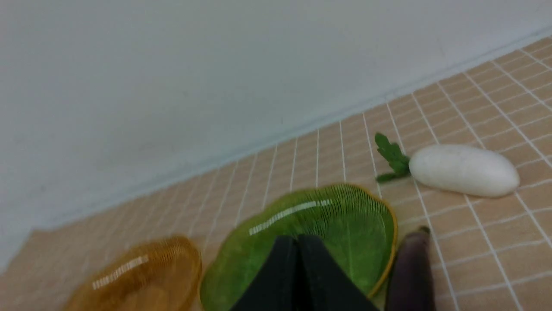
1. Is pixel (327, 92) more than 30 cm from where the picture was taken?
yes
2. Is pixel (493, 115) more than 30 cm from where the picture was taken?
yes
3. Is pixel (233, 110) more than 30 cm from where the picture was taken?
yes
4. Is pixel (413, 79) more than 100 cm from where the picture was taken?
no
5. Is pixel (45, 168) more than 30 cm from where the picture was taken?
yes
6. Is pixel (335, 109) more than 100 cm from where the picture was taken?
no
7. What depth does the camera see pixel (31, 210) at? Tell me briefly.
The camera is 63.3 cm from pixel (31, 210).
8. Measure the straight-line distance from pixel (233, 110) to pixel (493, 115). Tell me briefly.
About 38.4 cm, straight-line.
